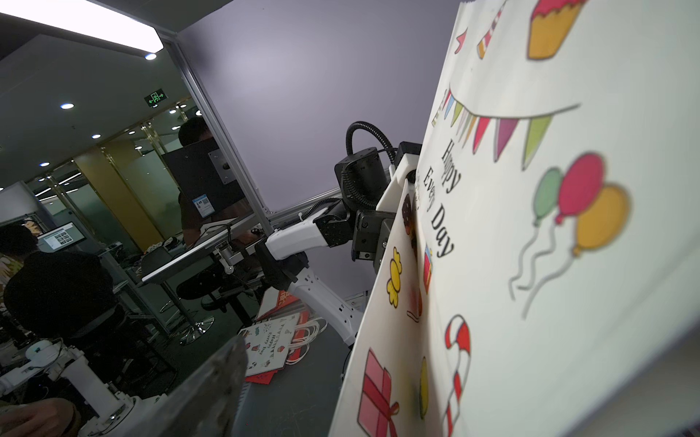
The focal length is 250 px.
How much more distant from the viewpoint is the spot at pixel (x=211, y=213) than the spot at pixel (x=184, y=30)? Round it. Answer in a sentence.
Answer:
I'd say 22 cm.
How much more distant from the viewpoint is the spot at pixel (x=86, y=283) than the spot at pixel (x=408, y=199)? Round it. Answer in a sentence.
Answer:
I'd say 166 cm.
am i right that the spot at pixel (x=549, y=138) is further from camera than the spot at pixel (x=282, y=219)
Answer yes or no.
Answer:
no
